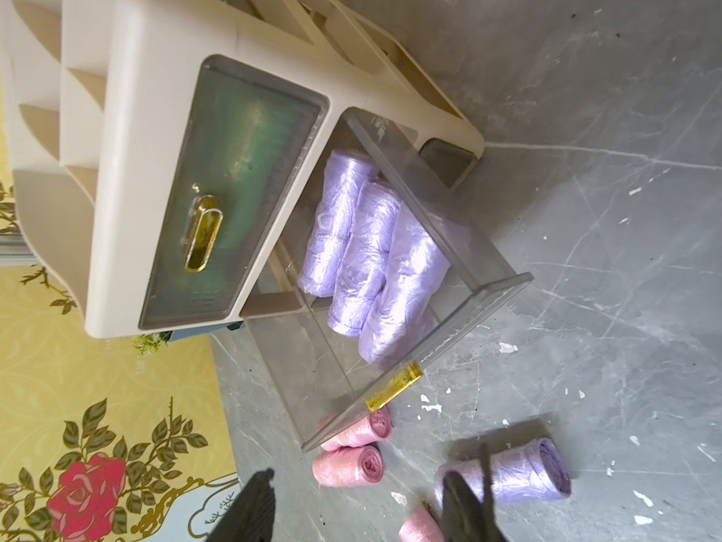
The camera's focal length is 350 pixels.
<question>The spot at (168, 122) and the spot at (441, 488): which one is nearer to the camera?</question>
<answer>the spot at (168, 122)</answer>
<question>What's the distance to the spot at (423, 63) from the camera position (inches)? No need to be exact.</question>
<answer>about 14 inches</answer>
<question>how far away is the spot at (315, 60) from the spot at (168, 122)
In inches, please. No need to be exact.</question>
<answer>about 3 inches</answer>
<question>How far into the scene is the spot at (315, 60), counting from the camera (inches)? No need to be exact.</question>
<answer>about 7 inches</answer>
